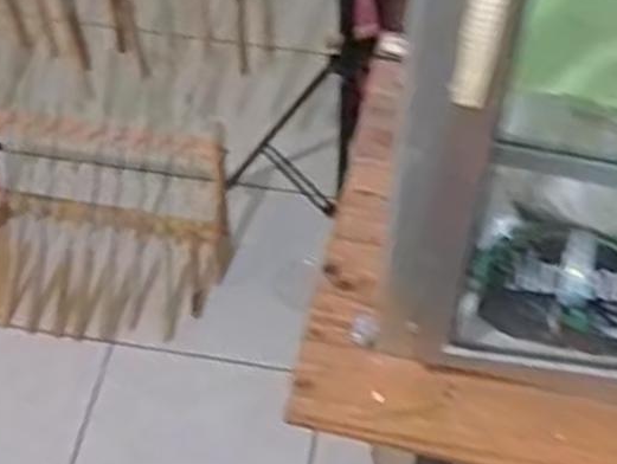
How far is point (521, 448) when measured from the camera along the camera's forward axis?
75.5 cm

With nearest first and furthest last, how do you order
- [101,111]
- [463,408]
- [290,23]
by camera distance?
[463,408] → [101,111] → [290,23]

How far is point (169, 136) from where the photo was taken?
1.532m

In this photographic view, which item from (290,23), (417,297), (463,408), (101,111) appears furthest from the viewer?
(290,23)

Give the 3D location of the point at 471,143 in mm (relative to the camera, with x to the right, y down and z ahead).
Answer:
(96, -52, 557)

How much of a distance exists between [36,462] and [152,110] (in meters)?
0.624

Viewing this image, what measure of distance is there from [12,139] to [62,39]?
0.228 m

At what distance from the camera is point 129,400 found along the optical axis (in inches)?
64.57

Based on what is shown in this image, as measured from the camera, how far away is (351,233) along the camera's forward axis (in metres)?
0.876

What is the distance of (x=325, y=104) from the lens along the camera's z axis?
6.258 feet

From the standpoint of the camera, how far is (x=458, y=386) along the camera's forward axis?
788 mm

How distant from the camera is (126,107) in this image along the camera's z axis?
160.0 centimetres

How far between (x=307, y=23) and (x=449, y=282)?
57.94 inches

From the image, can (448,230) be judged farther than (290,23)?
No

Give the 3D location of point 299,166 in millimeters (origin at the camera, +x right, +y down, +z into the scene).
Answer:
(-19, -133, 1915)

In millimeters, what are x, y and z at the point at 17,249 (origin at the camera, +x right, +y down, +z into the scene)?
(-531, 31, 1734)

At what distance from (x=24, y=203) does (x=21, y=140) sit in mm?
160

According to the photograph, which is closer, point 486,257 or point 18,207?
point 486,257

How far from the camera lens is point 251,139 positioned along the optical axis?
200.3cm

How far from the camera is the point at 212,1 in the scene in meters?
1.375

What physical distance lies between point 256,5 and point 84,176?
0.522 m

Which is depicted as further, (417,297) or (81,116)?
(81,116)

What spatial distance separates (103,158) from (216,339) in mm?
376
